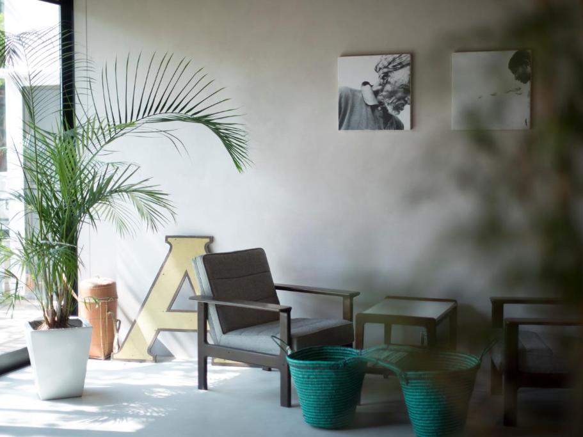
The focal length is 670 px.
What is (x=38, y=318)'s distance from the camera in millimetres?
4118

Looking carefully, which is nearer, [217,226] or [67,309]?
[67,309]

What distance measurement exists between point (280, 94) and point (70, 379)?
2.30 meters

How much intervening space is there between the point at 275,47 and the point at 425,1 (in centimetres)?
106

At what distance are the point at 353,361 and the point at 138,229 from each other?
7.18ft

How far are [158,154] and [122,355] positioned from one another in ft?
4.89

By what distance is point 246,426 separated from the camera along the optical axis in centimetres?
347

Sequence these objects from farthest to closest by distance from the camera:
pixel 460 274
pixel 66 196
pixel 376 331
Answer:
pixel 376 331 → pixel 66 196 → pixel 460 274

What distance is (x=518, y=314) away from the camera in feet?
14.2

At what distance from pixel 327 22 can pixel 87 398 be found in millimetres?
2867

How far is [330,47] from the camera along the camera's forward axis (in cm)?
453

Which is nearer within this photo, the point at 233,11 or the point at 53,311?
the point at 53,311

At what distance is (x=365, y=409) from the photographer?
12.3 feet

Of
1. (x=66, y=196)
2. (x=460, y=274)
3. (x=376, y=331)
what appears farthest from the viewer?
(x=376, y=331)

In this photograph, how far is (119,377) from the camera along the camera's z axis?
4.41 m

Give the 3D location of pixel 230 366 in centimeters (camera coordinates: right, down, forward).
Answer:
(-43, 105, 473)

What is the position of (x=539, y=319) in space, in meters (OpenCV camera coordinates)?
(1.00, 0.41, 2.68)

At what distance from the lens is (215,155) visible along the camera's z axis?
479cm

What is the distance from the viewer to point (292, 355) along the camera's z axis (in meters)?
3.63

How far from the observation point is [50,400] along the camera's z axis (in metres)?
3.93

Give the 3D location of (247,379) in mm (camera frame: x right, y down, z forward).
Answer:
(-286, 1061, 4385)

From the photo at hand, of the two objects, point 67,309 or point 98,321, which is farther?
point 98,321

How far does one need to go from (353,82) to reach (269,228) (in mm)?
1166
